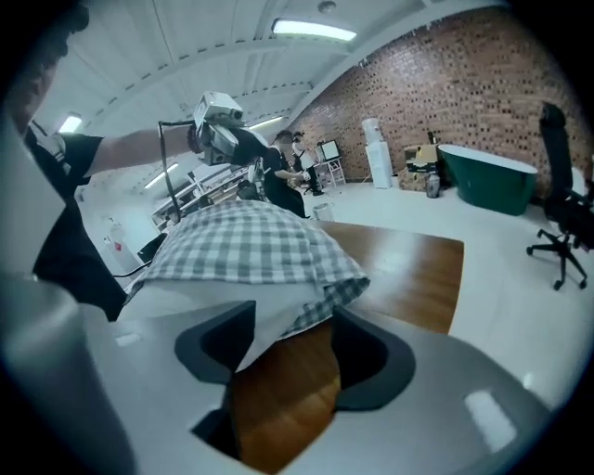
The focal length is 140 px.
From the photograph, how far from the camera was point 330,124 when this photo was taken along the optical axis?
281.2 cm

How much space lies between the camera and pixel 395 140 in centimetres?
189.0

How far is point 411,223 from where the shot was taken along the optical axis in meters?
1.237

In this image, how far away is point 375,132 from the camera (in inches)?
75.78

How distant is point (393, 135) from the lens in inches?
73.33

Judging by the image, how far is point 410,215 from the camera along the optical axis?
1325 millimetres
